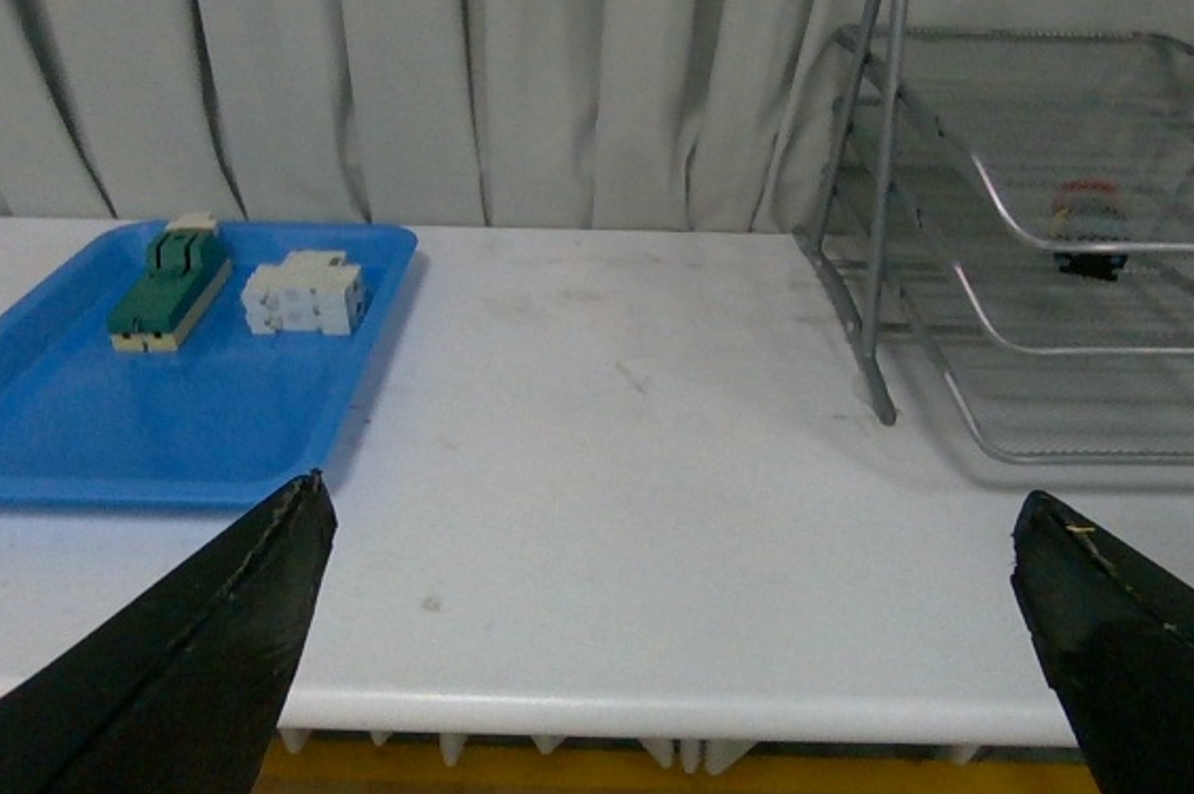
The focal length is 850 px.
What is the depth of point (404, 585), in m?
0.416
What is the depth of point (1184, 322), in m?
0.631
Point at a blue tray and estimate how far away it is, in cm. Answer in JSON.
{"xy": [100, 398], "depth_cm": 54.3}
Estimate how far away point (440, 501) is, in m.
0.467
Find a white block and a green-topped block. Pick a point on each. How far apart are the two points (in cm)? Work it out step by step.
White block: pixel (305, 296), depth ≈ 58.7 cm
Green-topped block: pixel (170, 286), depth ≈ 60.7 cm
Offset in the image plane ≈ 10.6 cm
Depth offset = 60.7 - 58.7 = 2.0 cm
Straight-line distance = sqrt(offset in the image plane^2 + depth offset^2) = sqrt(10.6^2 + 2.0^2) = 10.8 cm
